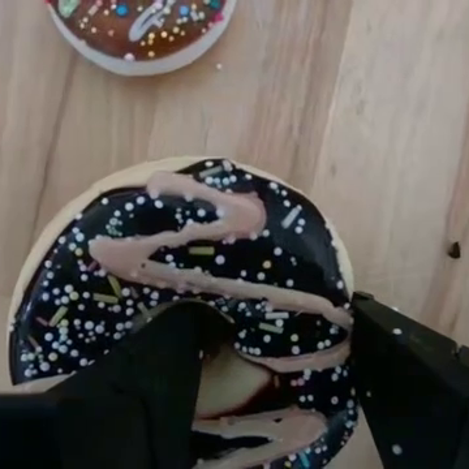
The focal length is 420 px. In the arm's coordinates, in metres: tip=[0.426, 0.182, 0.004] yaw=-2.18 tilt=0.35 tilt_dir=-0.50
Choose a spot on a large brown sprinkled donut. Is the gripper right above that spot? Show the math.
Large brown sprinkled donut: pixel (192, 228)
Where the gripper would land: (273, 308)
Error right in the image ≈ -0.017 m
Error up in the image ≈ 0.021 m
Image right, in the arm's axes = (cos(yaw), sin(yaw)) = (cos(-2.18), sin(-2.18)) = (-0.572, -0.820)
Image up, in the arm's axes = (-sin(yaw), cos(yaw)) = (0.820, -0.572)
Move = error right × image right + error up × image up = -0.017 × (-0.572, -0.820) + 0.021 × (0.820, -0.572) = (0.027, 0.002) m
Goal = tip + move = (0.426, 0.182) + (0.027, 0.002) = (0.453, 0.184) m
Distance to move = √(0.027² + 0.002²) = 0.027 m
Lined up (within 0.02 m)? 0.027 ≥ 0.02, so no
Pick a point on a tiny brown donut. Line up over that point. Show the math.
Tiny brown donut: pixel (142, 37)
Where the gripper would land: (273, 308)
Error right in the image ≈ -0.030 m
Error up in the image ≈ 0.064 m
Image right, in the arm's axes = (cos(yaw), sin(yaw)) = (cos(-2.18), sin(-2.18)) = (-0.572, -0.820)
Image up, in the arm's axes = (-sin(yaw), cos(yaw)) = (0.820, -0.572)
Move = error right × image right + error up × image up = -0.030 × (-0.572, -0.820) + 0.064 × (0.820, -0.572) = (0.070, -0.012) m
Goal = tip + move = (0.426, 0.182) + (0.070, -0.012) = (0.496, 0.170) m
Distance to move = √(0.070² + (-0.012)²) = 0.071 m
Lined up already (within 0.02 m)? 0.071 ≥ 0.02, so no
